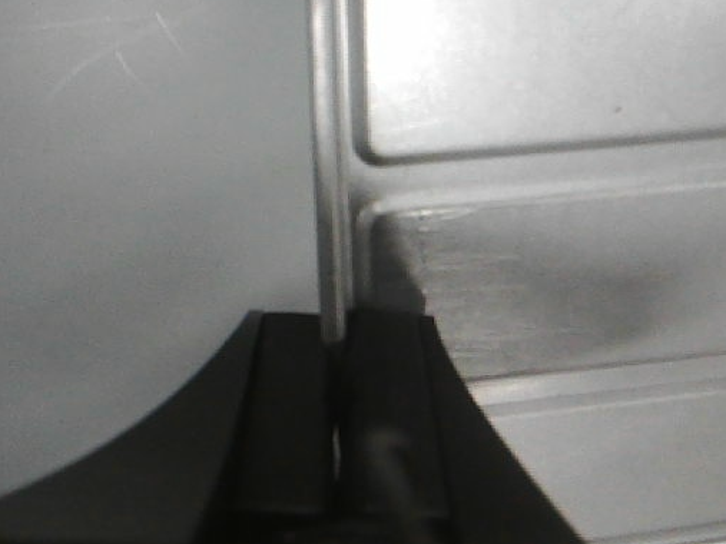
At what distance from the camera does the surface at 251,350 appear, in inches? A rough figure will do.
~4 in.
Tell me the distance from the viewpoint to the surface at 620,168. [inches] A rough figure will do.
~5 in.
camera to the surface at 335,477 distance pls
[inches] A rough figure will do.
~3 in.
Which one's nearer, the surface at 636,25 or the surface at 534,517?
The surface at 534,517.
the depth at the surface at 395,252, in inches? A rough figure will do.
~5 in.
